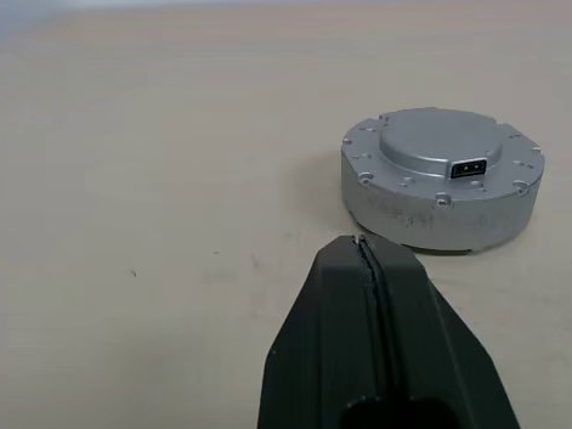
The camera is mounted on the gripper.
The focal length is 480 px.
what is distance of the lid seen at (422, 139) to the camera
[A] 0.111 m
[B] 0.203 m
[B] 0.203 m
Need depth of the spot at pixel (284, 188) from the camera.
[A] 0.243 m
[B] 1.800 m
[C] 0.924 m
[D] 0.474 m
[A] 0.243 m
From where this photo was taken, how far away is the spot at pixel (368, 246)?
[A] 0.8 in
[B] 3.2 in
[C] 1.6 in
[B] 3.2 in
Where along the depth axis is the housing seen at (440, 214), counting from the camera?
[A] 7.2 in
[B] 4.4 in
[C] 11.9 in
[A] 7.2 in
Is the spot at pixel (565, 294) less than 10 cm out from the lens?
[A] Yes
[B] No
[B] No
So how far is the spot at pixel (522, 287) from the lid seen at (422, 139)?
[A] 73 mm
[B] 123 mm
[A] 73 mm
